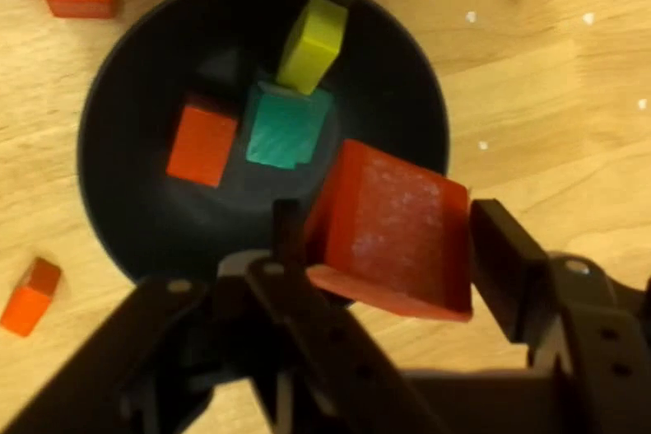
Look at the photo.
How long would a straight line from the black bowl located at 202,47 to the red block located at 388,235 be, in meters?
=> ~0.183 meters.
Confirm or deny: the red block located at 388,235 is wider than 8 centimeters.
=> No.
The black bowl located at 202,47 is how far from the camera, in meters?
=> ~0.305 meters.
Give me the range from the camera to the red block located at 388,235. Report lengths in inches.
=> ~6.2 inches.
